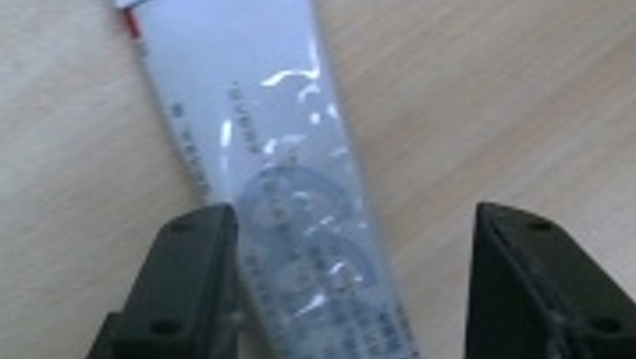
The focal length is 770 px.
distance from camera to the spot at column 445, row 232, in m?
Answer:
Estimated at 0.131m.
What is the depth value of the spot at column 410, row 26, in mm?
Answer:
129mm or so.
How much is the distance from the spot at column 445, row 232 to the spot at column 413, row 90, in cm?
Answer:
~2.4cm
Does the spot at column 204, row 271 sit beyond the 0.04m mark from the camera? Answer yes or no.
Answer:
Yes
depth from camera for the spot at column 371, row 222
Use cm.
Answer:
About 9.8cm from the camera.
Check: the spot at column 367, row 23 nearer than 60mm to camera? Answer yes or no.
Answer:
No
